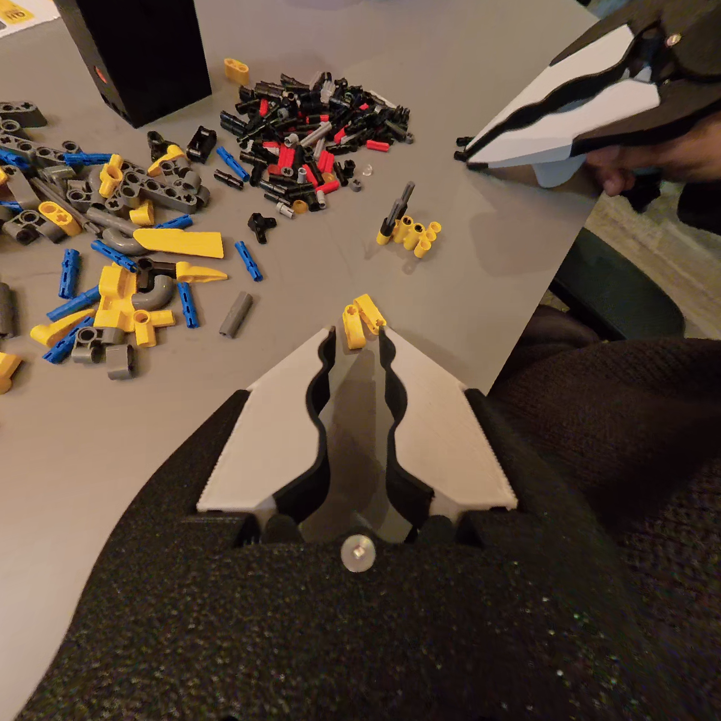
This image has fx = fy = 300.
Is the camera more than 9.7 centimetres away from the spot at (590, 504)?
yes
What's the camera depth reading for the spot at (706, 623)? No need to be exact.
9 centimetres
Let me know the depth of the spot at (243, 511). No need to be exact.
6 centimetres
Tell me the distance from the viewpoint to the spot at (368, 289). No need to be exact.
18 centimetres
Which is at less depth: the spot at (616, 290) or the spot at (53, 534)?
the spot at (53, 534)
